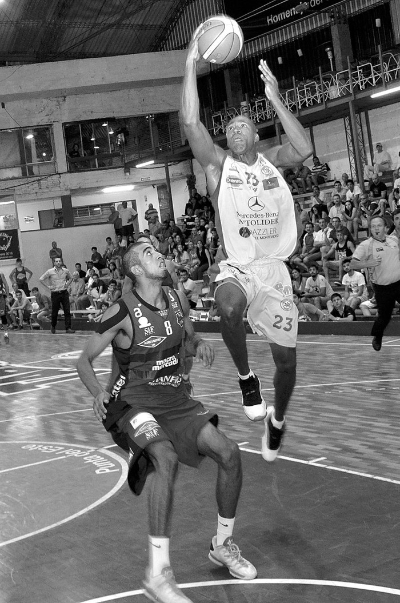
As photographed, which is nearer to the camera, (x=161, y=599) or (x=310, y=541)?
(x=161, y=599)

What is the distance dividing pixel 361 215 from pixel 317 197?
9.35ft

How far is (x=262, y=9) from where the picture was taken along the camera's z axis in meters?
24.3

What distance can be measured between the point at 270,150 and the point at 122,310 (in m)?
2.02

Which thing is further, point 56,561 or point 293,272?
point 293,272

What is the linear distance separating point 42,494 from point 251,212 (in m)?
2.58

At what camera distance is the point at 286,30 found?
24984 mm

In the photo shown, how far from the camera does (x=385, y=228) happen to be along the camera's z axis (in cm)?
995

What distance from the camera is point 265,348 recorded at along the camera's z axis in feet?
42.4

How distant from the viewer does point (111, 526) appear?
4516 mm

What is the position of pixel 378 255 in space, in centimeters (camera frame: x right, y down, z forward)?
(235, -60, 955)

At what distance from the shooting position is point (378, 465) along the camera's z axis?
5.33 m

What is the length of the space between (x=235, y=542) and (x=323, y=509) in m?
0.69

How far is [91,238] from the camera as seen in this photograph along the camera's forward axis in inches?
1133

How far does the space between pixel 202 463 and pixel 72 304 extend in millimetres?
17317

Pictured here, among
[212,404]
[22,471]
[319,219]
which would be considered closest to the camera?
[22,471]

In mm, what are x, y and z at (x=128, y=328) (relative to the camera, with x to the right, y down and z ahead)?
(-381, 143, 3859)

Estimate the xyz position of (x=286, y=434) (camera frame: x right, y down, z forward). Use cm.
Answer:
(79, 121, 660)

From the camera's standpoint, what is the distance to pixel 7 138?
29938 millimetres

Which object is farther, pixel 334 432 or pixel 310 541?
pixel 334 432

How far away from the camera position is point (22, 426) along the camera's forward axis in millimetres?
8141

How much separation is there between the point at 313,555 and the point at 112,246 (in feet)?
77.2

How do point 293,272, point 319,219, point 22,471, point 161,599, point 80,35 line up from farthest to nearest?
point 80,35 > point 319,219 > point 293,272 > point 22,471 > point 161,599
